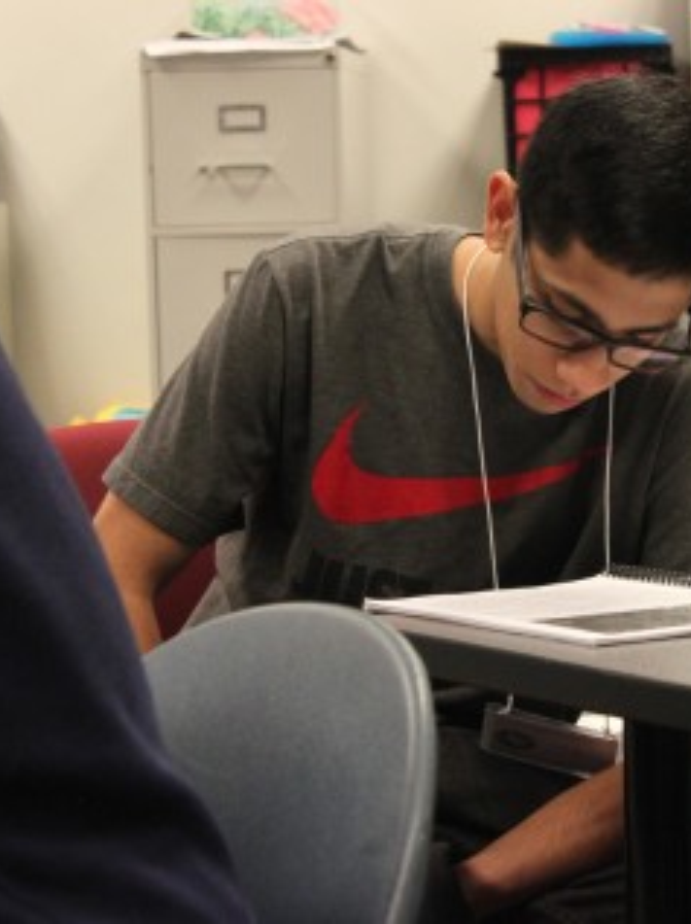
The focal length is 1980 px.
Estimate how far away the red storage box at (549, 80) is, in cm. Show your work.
Edge pixels: (495, 71), (674, 71)
Real size ≈ 38.3 cm
Apparent size = 674 − 495 = 179 px
Depth = focal length × real size / apparent size = 1980 × 38.3 / 179 = 423.7 cm
